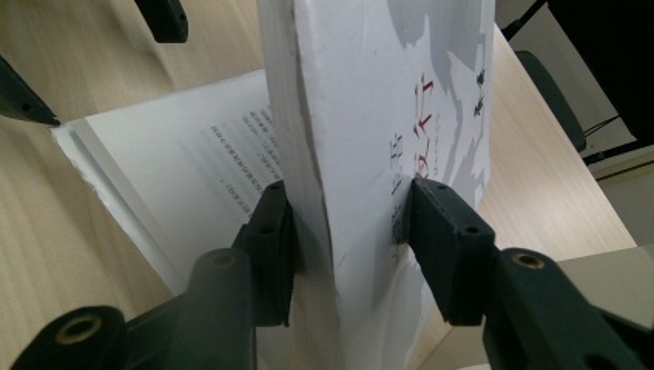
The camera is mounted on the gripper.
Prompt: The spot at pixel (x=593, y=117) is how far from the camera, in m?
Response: roughly 1.265 m

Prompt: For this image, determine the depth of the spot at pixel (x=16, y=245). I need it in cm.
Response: roughly 13.1 cm

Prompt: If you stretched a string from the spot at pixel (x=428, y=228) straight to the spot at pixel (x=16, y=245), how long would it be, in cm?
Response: roughly 15.5 cm

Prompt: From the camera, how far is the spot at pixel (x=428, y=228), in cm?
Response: roughly 9.0 cm

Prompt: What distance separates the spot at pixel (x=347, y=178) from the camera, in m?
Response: roughly 0.073 m

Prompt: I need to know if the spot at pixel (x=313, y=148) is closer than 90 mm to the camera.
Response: yes

